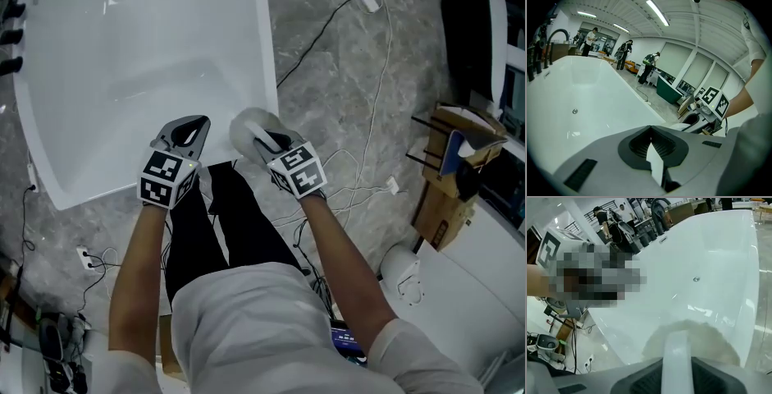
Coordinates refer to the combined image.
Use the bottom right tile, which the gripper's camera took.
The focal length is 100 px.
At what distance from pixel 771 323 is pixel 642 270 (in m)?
1.042

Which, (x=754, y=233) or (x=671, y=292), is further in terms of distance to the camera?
(x=671, y=292)

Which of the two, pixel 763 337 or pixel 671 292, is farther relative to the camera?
pixel 671 292

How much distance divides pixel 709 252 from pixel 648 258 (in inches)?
31.77

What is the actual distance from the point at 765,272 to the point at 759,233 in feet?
4.360

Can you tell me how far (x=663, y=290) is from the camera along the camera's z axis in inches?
34.43

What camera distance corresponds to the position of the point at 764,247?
75.9 cm

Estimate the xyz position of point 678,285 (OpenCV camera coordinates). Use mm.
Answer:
(279, -105, 957)

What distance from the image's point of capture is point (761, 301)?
47.5 cm

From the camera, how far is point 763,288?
510 millimetres

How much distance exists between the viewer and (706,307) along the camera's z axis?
613mm

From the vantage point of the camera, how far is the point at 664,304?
875 mm

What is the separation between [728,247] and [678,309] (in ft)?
3.093

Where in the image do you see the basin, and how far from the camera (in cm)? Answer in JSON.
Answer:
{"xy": [715, 266], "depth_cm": 82.2}

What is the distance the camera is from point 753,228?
0.822 feet

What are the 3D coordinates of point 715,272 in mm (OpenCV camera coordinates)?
(581, -234, 772)

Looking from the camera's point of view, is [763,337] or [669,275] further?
[669,275]

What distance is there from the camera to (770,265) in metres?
0.573
